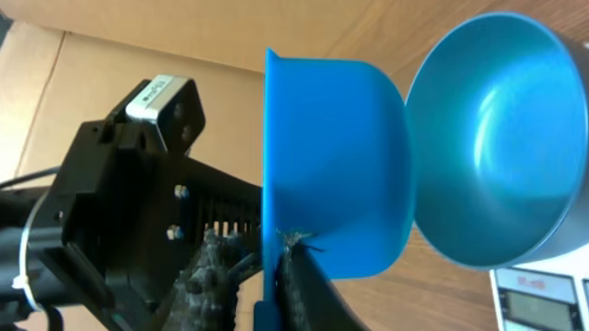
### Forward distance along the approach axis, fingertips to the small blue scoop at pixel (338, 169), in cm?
2.1cm

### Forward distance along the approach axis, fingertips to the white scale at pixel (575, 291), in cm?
10.9cm

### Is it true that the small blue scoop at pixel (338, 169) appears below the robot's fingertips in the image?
no

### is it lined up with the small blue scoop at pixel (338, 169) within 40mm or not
yes

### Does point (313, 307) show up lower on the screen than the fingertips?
yes

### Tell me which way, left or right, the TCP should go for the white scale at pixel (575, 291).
right

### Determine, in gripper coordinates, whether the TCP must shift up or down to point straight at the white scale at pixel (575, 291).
down

